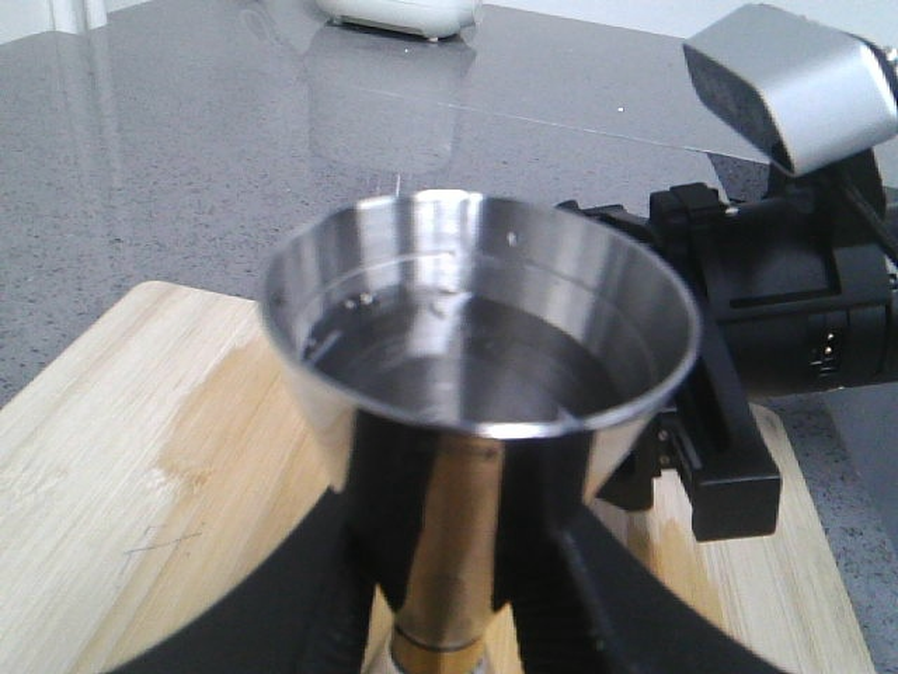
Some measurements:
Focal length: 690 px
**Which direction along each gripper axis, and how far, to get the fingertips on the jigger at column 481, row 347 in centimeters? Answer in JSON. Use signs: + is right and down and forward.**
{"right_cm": 0.5, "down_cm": -3.2, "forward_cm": -0.6}

